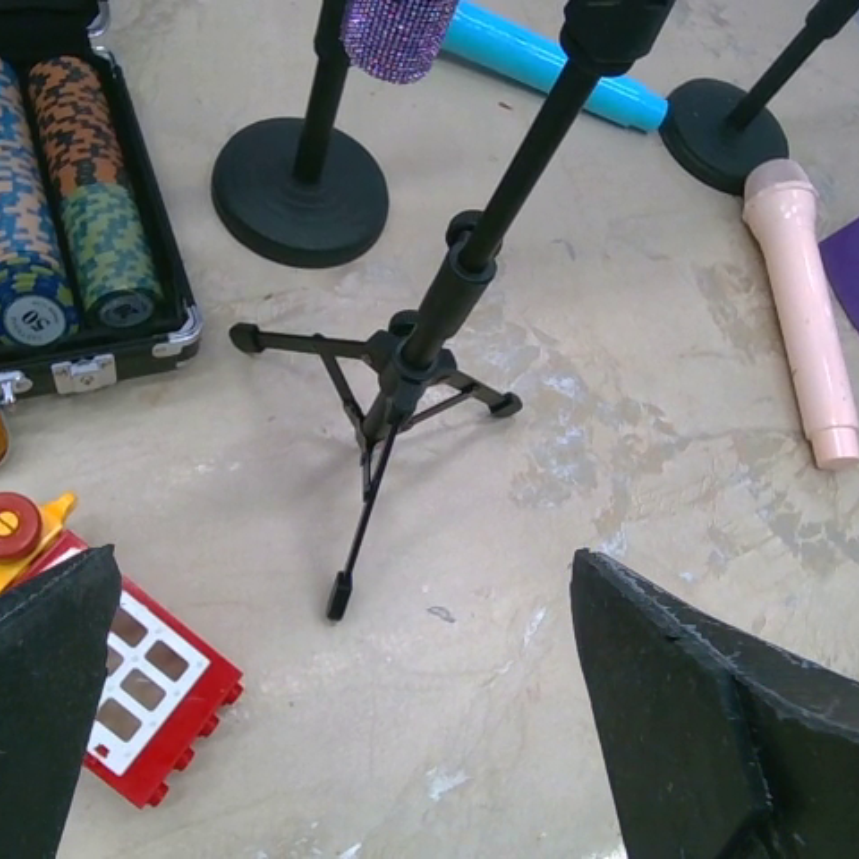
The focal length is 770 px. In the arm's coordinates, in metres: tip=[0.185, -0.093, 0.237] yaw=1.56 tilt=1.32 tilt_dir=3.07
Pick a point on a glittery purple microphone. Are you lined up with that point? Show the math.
Glittery purple microphone: at (382, 52)
Where the gripper would land if lowered straight down: (242, 714)
Error right in the image ≈ 0.017 m
Error up in the image ≈ 0.208 m
Image right, in the arm's axes = (cos(yaw), sin(yaw)) = (cos(1.56), sin(1.56)) = (0.011, 1.000)
Image up, in the arm's axes = (-sin(yaw), cos(yaw)) = (-1.000, 0.011)
Move = error right × image right + error up × image up = 0.017 × (0.011, 1.000) + 0.208 × (-1.000, 0.011) = (-0.208, 0.019) m
Goal = tip + move = (0.185, -0.093) + (-0.208, 0.019) = (-0.023, -0.074) m
Length of the move = √((-0.208)² + 0.019²) = 0.209 m
Lined up (within 0.02 m)? 0.209 ≥ 0.02, so no
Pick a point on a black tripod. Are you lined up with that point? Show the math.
Black tripod: at (408, 344)
Where the gripper would land if lowered straight down: (242, 714)
Error right in the image ≈ 0.048 m
Error up in the image ≈ 0.135 m
Image right, in the arm's axes = (cos(yaw), sin(yaw)) = (cos(1.56), sin(1.56)) = (0.011, 1.000)
Image up, in the arm's axes = (-sin(yaw), cos(yaw)) = (-1.000, 0.011)
Move = error right × image right + error up × image up = 0.048 × (0.011, 1.000) + 0.135 × (-1.000, 0.011) = (-0.134, 0.049) m
Goal = tip + move = (0.185, -0.093) + (-0.134, 0.049) = (0.051, -0.044) m
Length of the move = √((-0.134)² + 0.049²) = 0.143 m
Lined up (within 0.02 m)? 0.143 ≥ 0.02, so no
